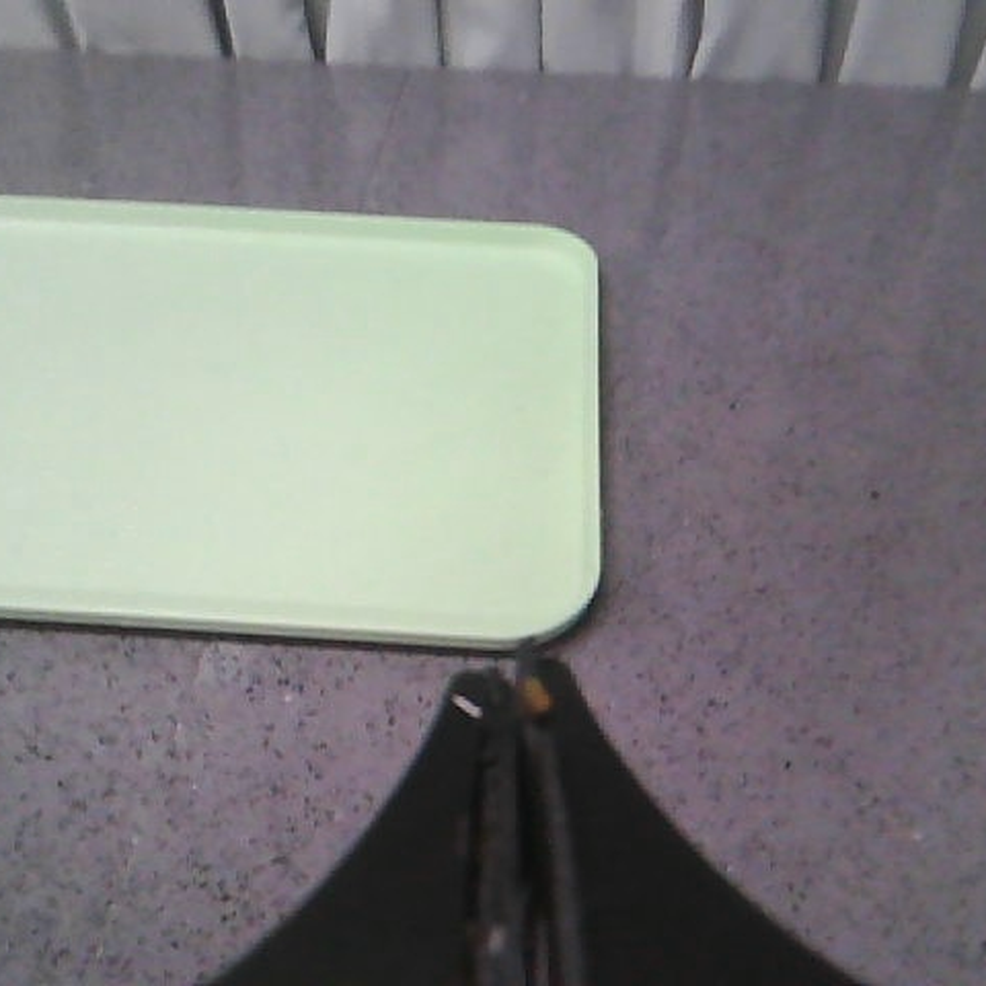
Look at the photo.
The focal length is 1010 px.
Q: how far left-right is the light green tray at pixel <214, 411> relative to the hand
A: 121 millimetres left
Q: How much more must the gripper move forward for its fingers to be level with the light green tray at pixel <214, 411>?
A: 302 millimetres
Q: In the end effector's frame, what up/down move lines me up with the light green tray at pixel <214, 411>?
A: 54 millimetres down
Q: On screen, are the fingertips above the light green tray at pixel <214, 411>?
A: no
